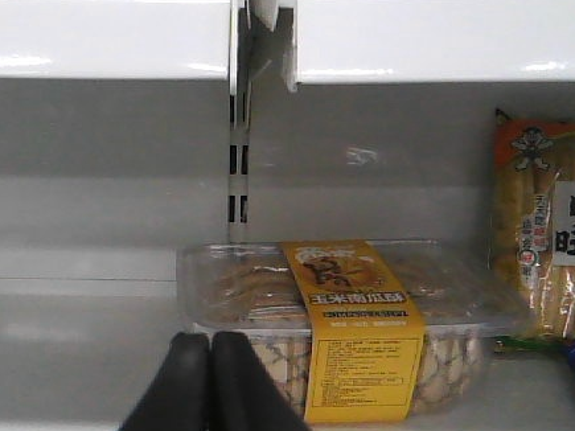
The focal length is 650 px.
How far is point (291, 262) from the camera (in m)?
0.507
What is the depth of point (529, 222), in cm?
53.9
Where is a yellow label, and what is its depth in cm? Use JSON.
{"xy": [354, 332], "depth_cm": 41.9}
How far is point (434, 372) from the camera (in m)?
0.439
